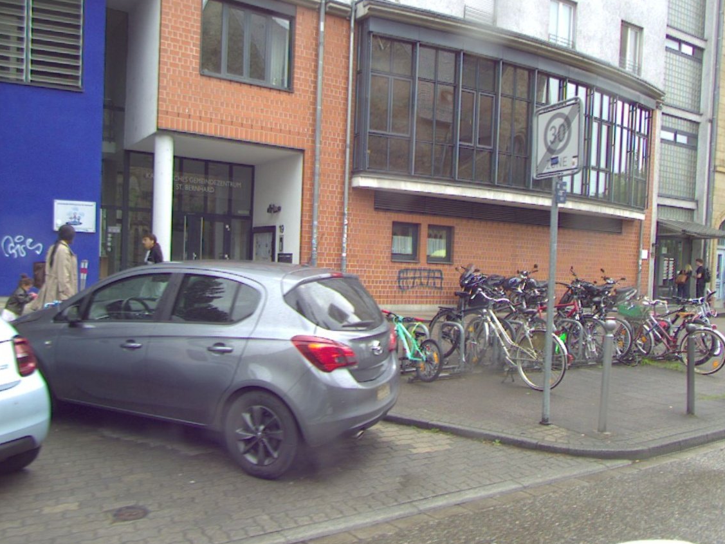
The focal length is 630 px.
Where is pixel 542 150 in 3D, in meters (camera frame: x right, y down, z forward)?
(1.71, -1.11, 6.25)

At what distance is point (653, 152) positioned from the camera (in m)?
24.1

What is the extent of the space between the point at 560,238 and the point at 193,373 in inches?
719

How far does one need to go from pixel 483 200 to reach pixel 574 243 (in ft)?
14.5

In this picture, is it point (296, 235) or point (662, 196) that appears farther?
point (662, 196)

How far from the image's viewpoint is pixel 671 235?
2560 centimetres

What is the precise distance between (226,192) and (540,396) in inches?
494

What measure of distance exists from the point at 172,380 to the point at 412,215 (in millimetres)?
13223

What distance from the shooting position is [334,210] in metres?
15.9

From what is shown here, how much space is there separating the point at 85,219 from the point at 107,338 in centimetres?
879

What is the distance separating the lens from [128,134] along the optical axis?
14858 millimetres

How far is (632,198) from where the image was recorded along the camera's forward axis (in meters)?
22.6

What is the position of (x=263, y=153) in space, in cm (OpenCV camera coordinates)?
(-258, -294, 1624)

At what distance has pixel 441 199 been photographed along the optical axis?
1814cm

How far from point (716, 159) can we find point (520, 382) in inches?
902

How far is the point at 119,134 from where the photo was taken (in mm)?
15498

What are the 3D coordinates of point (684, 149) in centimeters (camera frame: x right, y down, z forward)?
(1245, -458, 2591)

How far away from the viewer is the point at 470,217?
18.7m

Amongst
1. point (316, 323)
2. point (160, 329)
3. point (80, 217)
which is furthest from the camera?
point (80, 217)

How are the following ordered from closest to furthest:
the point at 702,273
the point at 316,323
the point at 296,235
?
1. the point at 316,323
2. the point at 296,235
3. the point at 702,273

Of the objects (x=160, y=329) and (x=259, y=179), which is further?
(x=259, y=179)

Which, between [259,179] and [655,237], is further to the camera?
[655,237]

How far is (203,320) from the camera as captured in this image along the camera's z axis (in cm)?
471
